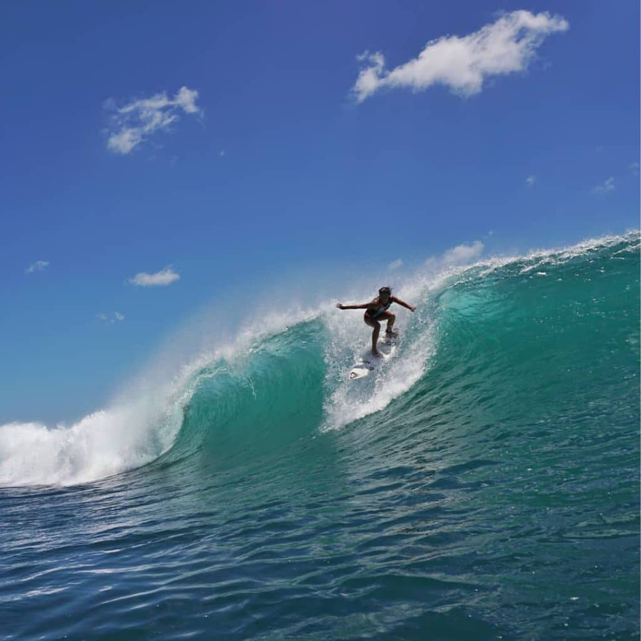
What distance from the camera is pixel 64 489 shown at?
12758mm

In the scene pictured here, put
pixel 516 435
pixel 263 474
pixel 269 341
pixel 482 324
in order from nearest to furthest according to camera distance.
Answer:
pixel 516 435 < pixel 263 474 < pixel 482 324 < pixel 269 341

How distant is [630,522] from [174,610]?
11.5ft

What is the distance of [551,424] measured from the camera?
710 cm

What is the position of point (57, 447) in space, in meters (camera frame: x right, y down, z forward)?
(-8.68, 4.21, 17.02)

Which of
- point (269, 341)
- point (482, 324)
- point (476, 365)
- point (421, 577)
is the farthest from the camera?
point (269, 341)

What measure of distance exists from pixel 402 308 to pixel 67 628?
479 inches

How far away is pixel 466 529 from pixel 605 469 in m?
1.78

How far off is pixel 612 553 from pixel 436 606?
130 centimetres

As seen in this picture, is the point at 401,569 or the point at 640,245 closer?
the point at 401,569

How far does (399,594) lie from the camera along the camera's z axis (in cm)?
352

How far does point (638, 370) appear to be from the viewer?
859cm

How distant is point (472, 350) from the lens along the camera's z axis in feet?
41.7

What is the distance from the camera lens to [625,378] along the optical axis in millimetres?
8344

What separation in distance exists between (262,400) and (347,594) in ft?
37.0

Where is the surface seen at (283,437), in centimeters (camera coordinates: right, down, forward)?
(-82, 258, 1138)

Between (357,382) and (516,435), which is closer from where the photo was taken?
(516,435)

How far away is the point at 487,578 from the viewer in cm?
354

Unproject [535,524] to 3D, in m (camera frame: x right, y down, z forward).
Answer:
(1.78, 1.69, 4.26)

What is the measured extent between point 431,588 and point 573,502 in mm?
1778

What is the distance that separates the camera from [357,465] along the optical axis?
25.1 feet

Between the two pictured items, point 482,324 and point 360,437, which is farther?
point 482,324

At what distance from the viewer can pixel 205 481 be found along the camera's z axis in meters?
9.38
